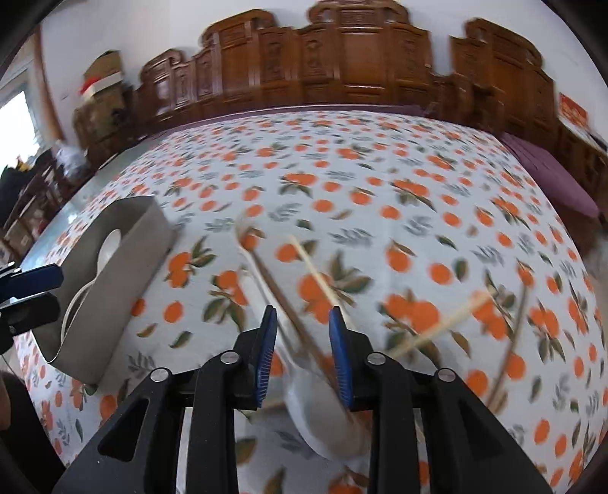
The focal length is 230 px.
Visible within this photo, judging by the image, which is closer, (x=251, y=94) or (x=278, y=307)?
(x=278, y=307)

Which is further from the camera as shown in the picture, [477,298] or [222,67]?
[222,67]

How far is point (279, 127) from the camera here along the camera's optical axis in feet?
1.493

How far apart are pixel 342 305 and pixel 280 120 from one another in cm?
50.0

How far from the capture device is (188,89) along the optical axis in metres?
1.144

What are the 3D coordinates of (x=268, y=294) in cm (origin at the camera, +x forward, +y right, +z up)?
(17.8, -2.7, -3.0)

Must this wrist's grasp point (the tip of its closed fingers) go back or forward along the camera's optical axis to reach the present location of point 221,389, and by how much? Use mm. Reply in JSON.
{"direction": "back", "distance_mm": 67}

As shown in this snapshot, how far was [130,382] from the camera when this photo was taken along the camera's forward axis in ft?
0.435

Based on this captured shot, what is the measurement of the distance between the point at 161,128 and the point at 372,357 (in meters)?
2.008

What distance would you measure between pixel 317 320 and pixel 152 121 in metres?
2.055

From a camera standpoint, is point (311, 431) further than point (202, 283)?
No

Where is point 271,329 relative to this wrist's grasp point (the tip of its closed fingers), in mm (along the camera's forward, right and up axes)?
(-25, -16, 3)

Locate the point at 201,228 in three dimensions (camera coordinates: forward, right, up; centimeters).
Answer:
(24.6, -11.4, 3.1)

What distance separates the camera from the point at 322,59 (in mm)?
876

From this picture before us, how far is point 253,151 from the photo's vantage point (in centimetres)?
37.4

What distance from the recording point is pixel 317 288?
17.7 cm

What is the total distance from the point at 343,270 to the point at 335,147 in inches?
9.70

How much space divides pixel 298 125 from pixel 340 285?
0.409 m

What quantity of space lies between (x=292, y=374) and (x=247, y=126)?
55.7 centimetres

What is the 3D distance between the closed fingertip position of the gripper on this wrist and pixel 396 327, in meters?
0.066

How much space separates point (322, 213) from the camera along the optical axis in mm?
235

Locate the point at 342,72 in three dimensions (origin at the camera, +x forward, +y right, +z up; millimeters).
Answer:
(891, 196, 919)

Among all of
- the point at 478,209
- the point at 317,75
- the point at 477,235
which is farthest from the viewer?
the point at 317,75

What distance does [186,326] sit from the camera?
166mm

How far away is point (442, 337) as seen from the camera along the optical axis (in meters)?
0.135

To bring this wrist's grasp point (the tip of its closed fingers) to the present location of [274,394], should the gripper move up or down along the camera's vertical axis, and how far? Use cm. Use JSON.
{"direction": "down", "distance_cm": 4.9}

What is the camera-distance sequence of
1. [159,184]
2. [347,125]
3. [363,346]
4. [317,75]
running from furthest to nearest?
[317,75] → [347,125] → [159,184] → [363,346]
